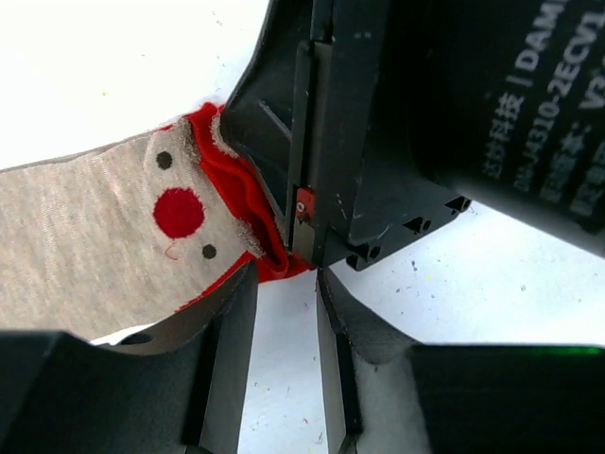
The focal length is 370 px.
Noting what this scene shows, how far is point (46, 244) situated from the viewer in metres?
0.16

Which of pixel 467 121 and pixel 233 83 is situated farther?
pixel 233 83

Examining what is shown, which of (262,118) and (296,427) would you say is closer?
(262,118)

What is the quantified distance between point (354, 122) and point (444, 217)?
0.208 ft

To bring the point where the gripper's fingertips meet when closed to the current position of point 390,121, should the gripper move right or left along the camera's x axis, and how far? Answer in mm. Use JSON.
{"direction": "right", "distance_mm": 22}

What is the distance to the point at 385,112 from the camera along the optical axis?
0.203 feet

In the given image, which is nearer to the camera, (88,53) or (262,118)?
(262,118)

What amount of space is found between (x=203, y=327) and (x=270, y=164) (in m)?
0.07

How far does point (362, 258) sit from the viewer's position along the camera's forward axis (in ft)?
0.30

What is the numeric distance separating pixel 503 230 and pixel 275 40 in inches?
6.80

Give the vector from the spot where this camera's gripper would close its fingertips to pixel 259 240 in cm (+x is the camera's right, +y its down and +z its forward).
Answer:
(-1.5, -1.2, 3.4)

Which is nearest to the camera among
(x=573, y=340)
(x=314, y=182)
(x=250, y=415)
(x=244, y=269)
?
(x=314, y=182)

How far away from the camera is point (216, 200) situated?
0.18m

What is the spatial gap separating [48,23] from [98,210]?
0.260ft

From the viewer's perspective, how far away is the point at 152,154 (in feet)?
0.55

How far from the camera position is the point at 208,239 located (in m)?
0.18

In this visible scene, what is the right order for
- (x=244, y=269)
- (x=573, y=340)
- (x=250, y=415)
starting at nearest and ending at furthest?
(x=244, y=269) → (x=250, y=415) → (x=573, y=340)

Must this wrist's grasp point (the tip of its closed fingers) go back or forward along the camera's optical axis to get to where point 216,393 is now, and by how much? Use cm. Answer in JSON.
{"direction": "back", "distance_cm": 6.0}

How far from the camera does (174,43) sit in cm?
16.3

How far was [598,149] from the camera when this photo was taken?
46mm

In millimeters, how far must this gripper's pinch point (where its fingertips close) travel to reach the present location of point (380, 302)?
77

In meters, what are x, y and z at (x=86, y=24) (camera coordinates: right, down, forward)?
(-0.091, -0.087, 0.154)

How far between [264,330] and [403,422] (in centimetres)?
15.3

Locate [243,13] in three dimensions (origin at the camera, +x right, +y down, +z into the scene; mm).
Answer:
(-26, -98, 167)

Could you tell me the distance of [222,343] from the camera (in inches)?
3.70

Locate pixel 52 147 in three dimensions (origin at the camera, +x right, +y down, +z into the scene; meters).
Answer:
(-0.108, -0.036, 0.159)
